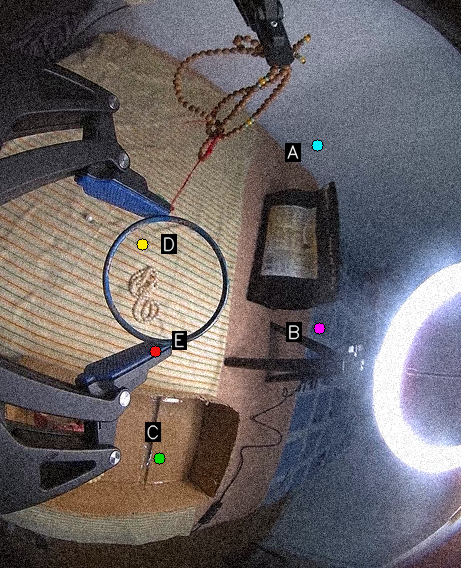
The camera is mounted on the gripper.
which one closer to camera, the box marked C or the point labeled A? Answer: Between the box marked C and the point labeled A, the one more in the foreground is the box marked C.
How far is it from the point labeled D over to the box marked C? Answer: The straight-line distance between the point labeled D and the box marked C is 28.6 centimetres.
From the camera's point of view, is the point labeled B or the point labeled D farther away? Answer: Of the point labeled D and the point labeled B, the one farther from the camera is the point labeled B.
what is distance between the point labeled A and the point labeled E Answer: The point labeled A and the point labeled E are 63.1 centimetres apart.
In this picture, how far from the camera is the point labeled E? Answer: Measured from the camera, the point labeled E is 9.5 centimetres away.
